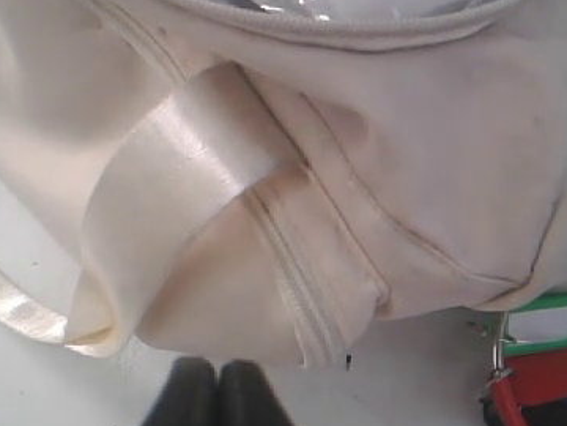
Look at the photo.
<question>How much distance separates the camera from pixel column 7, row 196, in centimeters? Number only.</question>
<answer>34.0</answer>
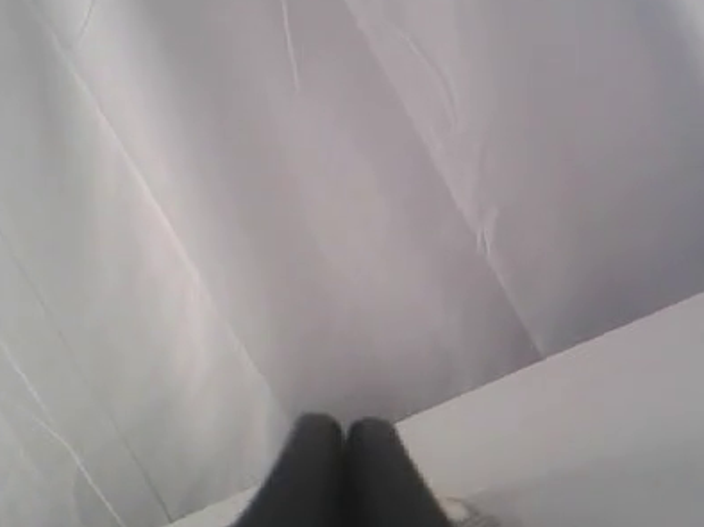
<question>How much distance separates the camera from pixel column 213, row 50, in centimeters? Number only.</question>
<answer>77.8</answer>
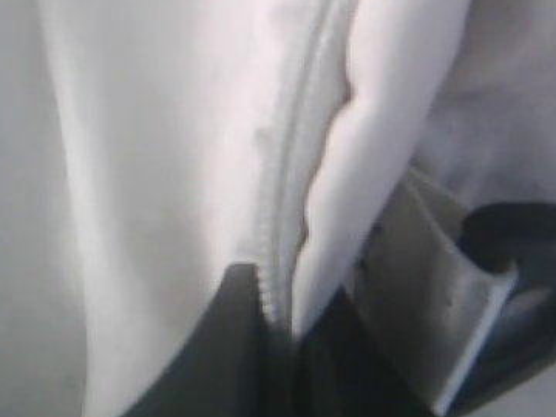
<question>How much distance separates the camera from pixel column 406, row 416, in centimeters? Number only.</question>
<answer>8.0</answer>
